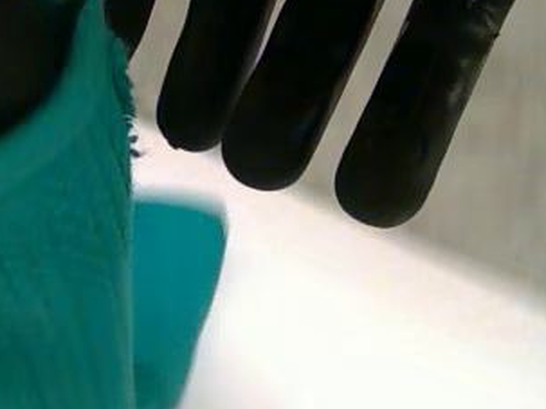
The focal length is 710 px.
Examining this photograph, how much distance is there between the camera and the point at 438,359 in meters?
0.46

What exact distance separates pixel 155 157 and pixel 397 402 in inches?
10.98

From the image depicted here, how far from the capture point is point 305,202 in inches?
24.95

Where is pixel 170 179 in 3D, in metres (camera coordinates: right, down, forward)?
(-0.078, -0.019, 0.536)

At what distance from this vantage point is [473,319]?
552 millimetres

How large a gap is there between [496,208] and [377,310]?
209 millimetres

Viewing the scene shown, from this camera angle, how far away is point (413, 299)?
53.2cm

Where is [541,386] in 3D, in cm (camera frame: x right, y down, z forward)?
(17.2, 11.8, 49.0)

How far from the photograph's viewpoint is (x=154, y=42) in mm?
639

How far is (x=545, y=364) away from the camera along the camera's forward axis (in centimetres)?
53.2

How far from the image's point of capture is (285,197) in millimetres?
620

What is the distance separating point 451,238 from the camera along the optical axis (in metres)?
0.66

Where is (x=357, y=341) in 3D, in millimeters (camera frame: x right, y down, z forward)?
(48, 80, 428)

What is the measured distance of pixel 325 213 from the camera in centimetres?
62.6
